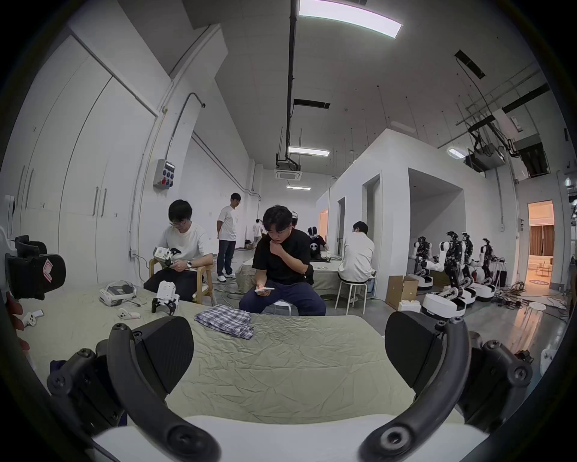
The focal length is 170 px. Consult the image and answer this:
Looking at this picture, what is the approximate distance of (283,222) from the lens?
113.9cm

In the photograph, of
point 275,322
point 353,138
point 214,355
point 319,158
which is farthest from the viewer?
point 319,158

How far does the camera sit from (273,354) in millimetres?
597

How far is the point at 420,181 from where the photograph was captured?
2883 millimetres

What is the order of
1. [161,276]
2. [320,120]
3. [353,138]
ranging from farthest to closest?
[353,138]
[320,120]
[161,276]

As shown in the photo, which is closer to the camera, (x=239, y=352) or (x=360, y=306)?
(x=239, y=352)

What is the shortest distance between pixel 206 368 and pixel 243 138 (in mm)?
8559

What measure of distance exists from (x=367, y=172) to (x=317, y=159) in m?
5.689

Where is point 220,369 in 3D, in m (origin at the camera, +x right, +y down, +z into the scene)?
(-0.244, 0.497, 0.451)

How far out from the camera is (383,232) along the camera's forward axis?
2687mm

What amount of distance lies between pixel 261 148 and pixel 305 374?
360.89 inches

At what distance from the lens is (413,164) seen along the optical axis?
96.72 inches

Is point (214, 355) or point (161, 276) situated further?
point (161, 276)

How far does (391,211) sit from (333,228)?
349.7 centimetres

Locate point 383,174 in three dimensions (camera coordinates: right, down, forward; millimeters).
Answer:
(1765, -1057, 2749)

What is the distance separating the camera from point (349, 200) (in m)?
4.524

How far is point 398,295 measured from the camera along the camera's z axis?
80.19 inches

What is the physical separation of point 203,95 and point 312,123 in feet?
15.181

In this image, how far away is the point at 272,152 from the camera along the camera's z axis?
8.472m

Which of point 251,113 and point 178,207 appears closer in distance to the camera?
point 178,207

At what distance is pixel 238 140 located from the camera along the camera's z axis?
692.9 cm

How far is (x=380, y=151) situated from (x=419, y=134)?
4600 mm

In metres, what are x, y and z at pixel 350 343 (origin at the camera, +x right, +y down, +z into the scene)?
(0.300, 0.543, 0.679)
